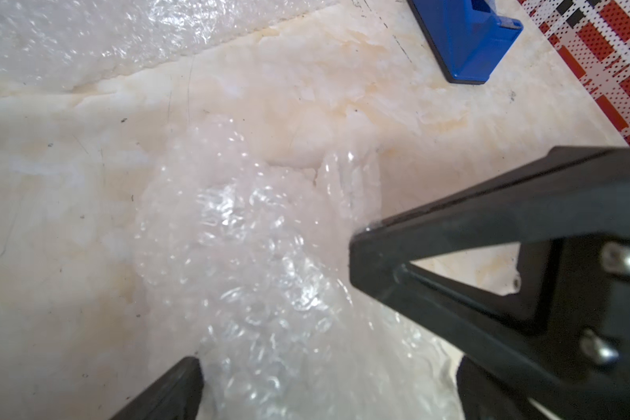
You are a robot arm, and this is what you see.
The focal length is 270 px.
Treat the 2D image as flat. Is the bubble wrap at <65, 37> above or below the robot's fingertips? Above
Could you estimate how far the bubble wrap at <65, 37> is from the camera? 13.9 centimeters
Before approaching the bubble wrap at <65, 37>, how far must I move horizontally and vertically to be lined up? Left 13.8 centimeters, up 10.5 centimeters
